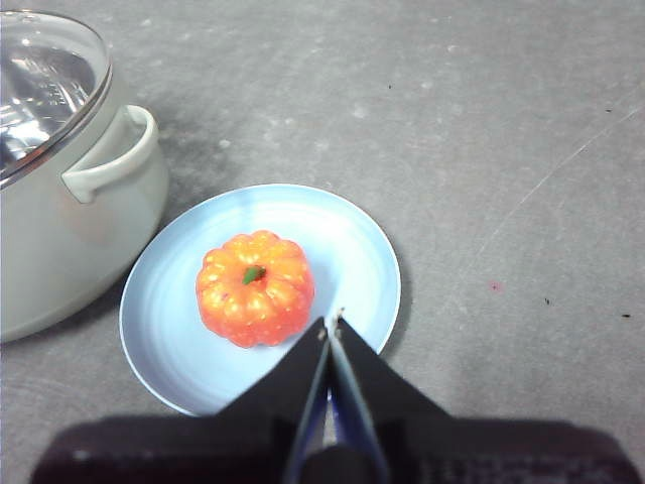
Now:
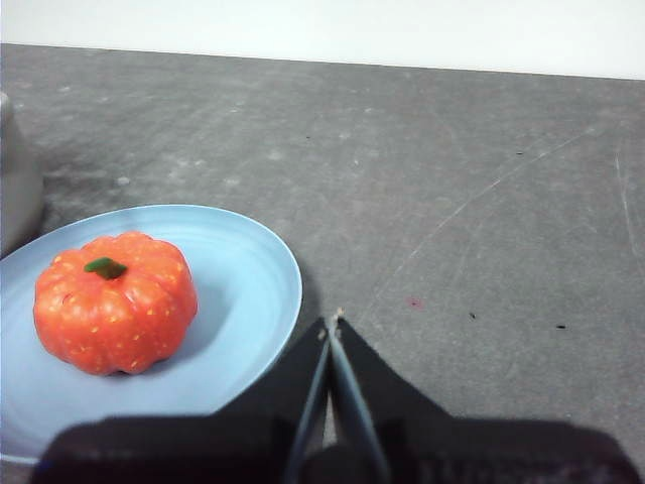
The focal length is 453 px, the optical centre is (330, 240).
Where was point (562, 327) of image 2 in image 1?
[627, 316]
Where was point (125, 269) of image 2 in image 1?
[265, 272]
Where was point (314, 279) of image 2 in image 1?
[405, 258]
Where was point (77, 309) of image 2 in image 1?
[234, 306]
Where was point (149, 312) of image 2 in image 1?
[287, 309]
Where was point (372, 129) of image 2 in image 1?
[455, 76]
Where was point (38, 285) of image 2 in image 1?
[200, 283]
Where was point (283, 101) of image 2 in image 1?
[362, 36]
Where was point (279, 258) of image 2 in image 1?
[376, 242]
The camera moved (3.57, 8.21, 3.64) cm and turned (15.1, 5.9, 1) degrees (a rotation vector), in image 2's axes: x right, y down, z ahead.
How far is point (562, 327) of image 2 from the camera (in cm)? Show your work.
In image 1: (627, 316)
Lens distortion: small
With the camera's turn undone = (627, 316) rotated by (-15.1, -5.9, -1) degrees = (587, 433)
Disparity in y = 433 - 327 = 106 px
Pixels from centre = 433 - 240 = 193 px
Depth = (focal length * move down - pixels from centre * move ahead) / disparity = (453 * 8.21 - 193 * 3.64) / 106 = (3719.13 - 702.52) / 106 = 3016.61 / 106 = 28.5 cm
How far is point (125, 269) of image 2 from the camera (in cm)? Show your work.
In image 1: (265, 272)
Lens distortion: small
With the camera's turn undone = (265, 272) rotated by (-15.1, -5.9, -1) degrees = (213, 401)
Disparity in y = 401 - 269 = 132 px
Pixels from centre = 401 - 240 = 161 px
Depth = (focal length * move down - pixels from centre * move ahead) / disparity = (453 * 8.21 - 161 * 3.64) / 132 = (3719.13 - 586.04) / 132 = 3133.09 / 132 = 23.7 cm
